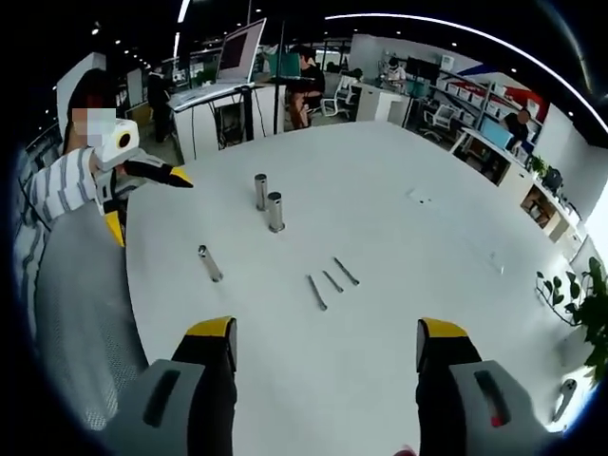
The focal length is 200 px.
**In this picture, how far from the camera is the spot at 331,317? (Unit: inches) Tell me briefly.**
Around 9.0 in.

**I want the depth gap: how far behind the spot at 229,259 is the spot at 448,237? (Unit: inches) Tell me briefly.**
3.2 in.

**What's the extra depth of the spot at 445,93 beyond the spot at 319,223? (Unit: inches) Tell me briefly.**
Approximately 117.1 in.

